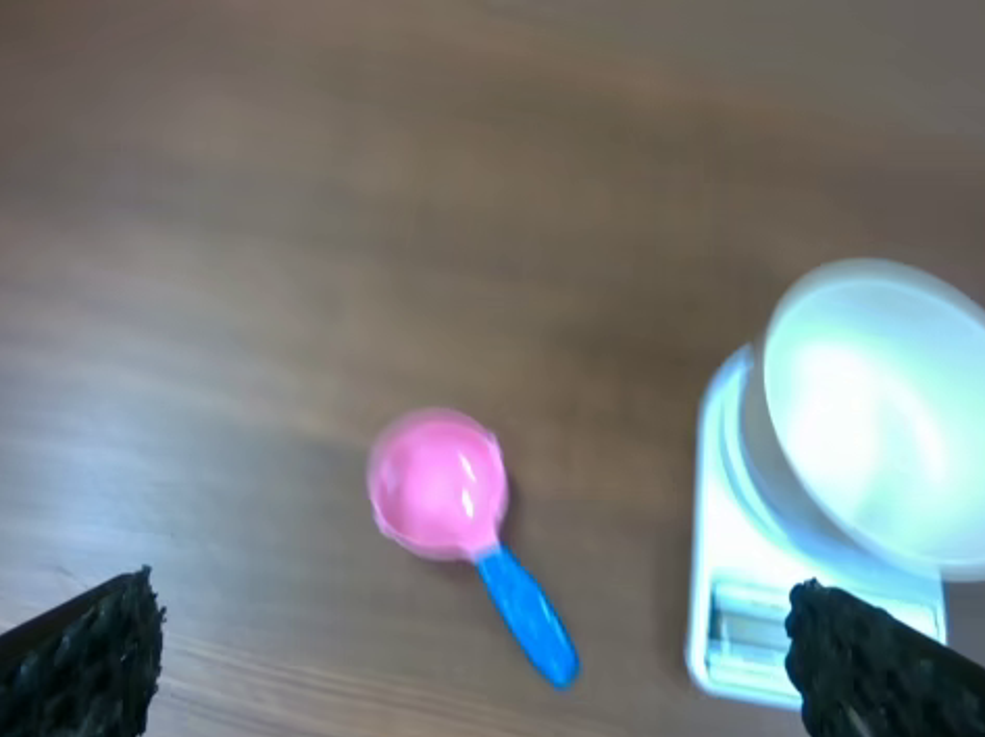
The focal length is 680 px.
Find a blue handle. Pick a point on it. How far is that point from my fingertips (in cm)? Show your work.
Where the fingertips would meet: at (481, 615), depth ≈ 9.5 cm
Blue handle: at (532, 617), depth ≈ 35.5 cm
Ahead = object depth − fingertip depth = 35.5 − 9.5 = 26.0 cm
Right of the fingertips ≈ 2.4 cm
Down from the fingertips ≈ 9.3 cm
Distance = √(ahead² + right² + down²) = √(26.0² + 2.4² + 9.3²) = 27.7 cm
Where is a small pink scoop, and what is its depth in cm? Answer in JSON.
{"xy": [434, 467], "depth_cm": 39.2}
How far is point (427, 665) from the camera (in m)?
0.360
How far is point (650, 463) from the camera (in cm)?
42.5
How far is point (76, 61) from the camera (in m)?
0.478
